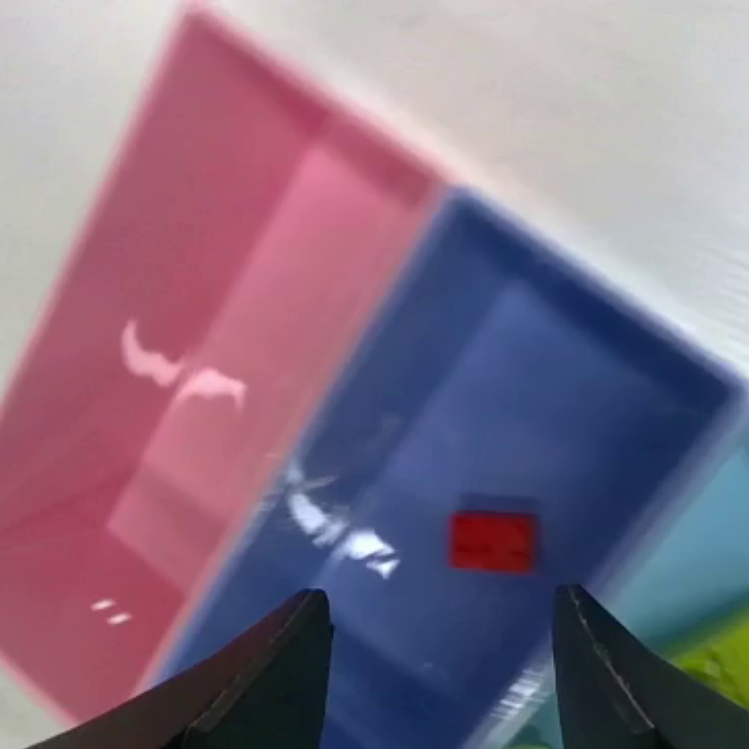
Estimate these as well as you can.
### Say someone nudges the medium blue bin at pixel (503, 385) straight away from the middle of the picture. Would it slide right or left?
right

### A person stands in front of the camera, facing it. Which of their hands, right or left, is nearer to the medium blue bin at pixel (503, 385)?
left

